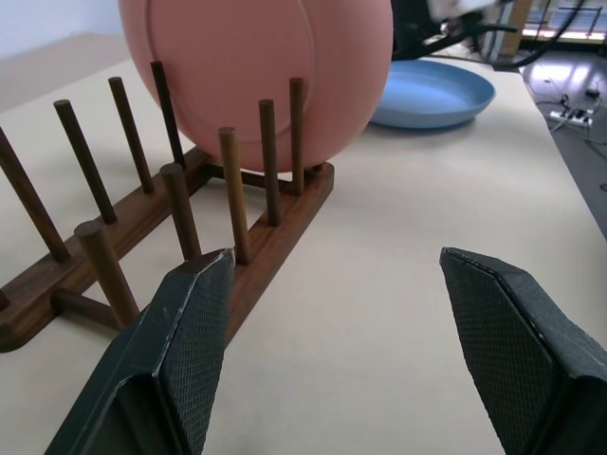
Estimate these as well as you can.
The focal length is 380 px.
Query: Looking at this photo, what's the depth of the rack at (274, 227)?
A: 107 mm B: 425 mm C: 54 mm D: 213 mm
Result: D
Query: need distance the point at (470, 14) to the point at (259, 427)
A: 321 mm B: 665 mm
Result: A
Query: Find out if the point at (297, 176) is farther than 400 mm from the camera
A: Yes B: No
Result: B
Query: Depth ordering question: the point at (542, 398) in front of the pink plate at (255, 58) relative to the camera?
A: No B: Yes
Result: B
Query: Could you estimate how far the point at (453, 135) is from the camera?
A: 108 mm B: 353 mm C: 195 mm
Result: B
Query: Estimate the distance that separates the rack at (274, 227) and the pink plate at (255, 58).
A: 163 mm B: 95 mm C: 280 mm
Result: B
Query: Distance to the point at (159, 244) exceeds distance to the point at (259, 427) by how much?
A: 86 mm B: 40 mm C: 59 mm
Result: A
